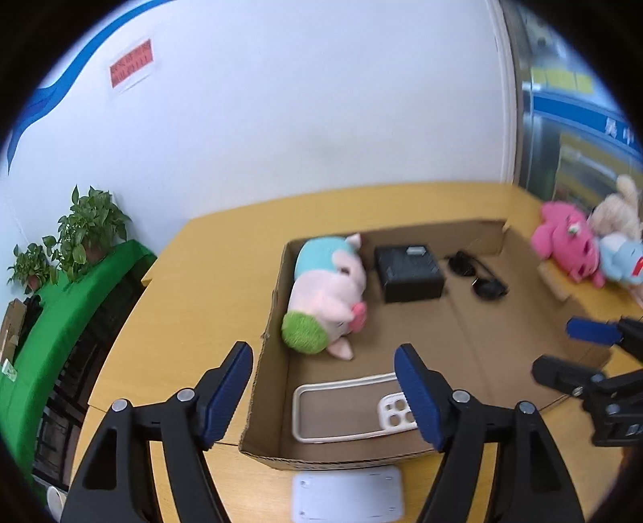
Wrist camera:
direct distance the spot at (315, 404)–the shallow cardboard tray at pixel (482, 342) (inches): 9.6
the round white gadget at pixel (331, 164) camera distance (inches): Not in this picture
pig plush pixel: (328, 298)
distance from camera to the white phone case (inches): 10.2
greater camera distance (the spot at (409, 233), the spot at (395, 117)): spot at (395, 117)
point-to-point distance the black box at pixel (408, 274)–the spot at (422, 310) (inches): 2.4
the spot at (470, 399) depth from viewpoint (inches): 2.7
